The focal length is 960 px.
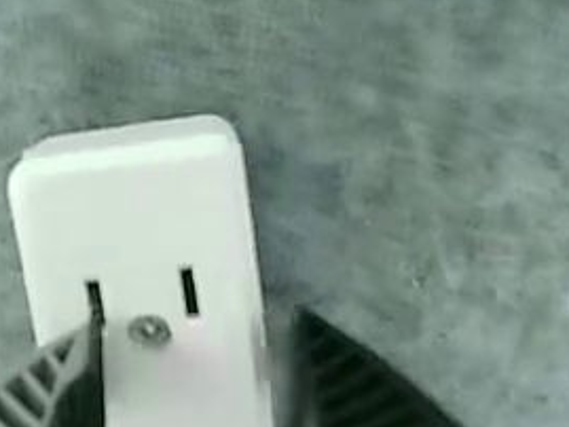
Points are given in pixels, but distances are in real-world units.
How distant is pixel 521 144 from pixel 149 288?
0.199 ft

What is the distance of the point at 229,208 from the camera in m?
0.116

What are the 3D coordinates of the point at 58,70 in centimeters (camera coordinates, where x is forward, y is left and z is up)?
(12.8, 3.1, 2.0)

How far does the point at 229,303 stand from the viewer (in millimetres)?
118

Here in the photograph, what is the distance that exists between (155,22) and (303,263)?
0.041 metres

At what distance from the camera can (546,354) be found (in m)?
0.152

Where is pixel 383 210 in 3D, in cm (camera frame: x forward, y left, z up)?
(14.2, -1.4, 0.1)

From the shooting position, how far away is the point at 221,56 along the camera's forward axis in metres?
0.133

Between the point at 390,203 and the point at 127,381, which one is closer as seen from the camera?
the point at 127,381

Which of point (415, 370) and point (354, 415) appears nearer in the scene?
point (354, 415)

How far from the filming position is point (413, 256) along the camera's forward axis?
0.474ft

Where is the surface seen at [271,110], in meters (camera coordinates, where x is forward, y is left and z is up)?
(0.136, 0.002, 0.014)

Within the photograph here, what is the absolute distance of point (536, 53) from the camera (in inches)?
5.61

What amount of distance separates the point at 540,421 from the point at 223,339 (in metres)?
0.060

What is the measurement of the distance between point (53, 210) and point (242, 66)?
0.036 meters

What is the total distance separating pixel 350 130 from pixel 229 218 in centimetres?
3.1

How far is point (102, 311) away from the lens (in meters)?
0.119

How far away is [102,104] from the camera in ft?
0.429

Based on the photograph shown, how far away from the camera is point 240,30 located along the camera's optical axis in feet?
0.436

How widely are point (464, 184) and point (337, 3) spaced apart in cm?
3.3

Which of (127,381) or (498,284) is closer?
(127,381)
